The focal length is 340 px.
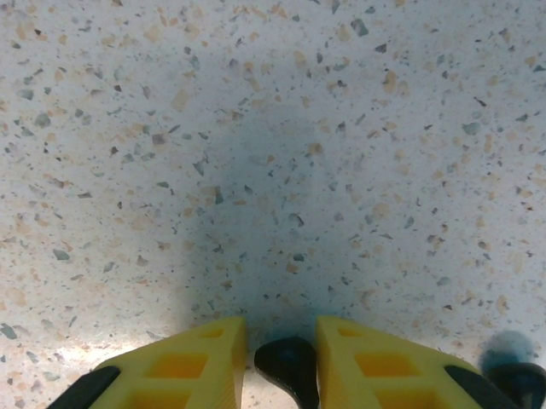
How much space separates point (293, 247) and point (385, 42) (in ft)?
0.193

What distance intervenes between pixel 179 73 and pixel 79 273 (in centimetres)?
5.9

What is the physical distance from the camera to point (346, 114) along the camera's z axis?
8.7 cm

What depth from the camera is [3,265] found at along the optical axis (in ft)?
0.288

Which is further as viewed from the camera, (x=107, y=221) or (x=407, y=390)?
(x=107, y=221)

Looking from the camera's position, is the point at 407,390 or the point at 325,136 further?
the point at 325,136

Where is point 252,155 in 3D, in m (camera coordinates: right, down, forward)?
(-0.006, -0.014, 0.087)

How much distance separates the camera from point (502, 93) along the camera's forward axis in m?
0.089

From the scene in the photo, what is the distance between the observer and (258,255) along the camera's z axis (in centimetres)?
9.1

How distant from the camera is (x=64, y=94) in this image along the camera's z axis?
0.083 m

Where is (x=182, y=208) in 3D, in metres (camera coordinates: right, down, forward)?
(-0.024, 0.000, 0.088)

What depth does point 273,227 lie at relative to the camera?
0.296ft

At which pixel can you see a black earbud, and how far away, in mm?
(288,362), 87 mm

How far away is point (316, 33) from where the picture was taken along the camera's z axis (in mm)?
84

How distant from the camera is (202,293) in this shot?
9.2 centimetres

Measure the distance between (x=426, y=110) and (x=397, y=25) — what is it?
0.023 m

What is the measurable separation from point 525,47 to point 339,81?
0.165 feet
